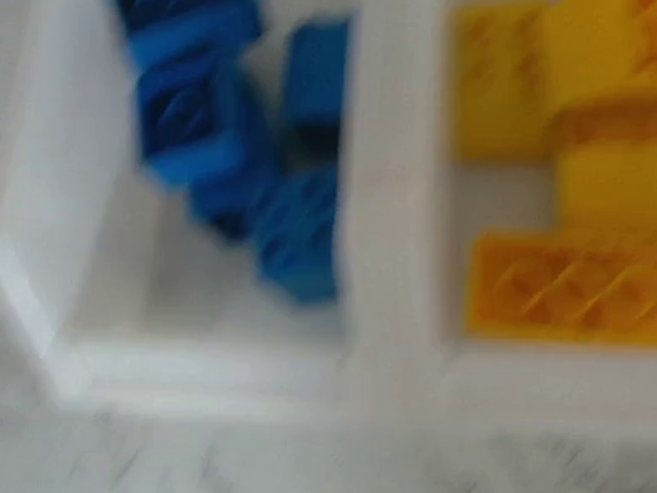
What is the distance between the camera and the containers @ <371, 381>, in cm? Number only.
18.3

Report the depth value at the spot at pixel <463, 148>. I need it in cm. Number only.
23.4

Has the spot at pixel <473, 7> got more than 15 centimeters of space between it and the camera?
Yep

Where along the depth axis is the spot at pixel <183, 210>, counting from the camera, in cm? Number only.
26.9

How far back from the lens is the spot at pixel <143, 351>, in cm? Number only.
20.3

